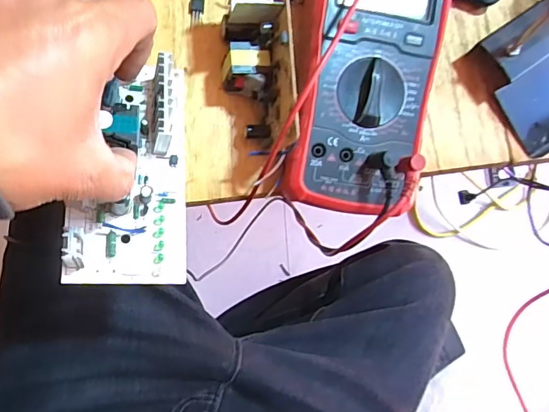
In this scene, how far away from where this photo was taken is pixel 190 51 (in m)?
0.325

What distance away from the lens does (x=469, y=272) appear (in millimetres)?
984

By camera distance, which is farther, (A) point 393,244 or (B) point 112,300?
(A) point 393,244

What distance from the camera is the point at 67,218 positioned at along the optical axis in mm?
255

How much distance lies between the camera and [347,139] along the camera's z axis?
1.004 ft

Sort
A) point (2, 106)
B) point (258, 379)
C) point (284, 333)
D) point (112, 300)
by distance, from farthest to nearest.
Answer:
point (284, 333) → point (258, 379) → point (112, 300) → point (2, 106)

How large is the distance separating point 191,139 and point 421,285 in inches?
13.82

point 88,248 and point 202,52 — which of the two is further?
point 202,52

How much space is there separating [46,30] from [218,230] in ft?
2.296

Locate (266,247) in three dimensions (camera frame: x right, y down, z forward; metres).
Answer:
(-0.019, 0.082, 0.896)

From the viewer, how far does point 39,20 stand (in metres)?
0.159

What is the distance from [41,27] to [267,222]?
2.445ft

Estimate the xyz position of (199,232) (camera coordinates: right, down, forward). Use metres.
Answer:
(-0.145, 0.051, 0.852)

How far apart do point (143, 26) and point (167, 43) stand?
0.410ft

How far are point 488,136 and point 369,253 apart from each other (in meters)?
0.230

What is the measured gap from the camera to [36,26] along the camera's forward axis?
158 millimetres

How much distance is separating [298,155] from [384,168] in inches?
2.08

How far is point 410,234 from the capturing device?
0.968 meters

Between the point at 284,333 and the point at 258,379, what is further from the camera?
the point at 284,333

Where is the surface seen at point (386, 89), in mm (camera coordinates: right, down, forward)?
(70, -75, 309)

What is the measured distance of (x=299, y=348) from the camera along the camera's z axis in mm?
489

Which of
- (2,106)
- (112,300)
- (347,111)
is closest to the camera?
(2,106)

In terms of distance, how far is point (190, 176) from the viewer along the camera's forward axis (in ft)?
1.040
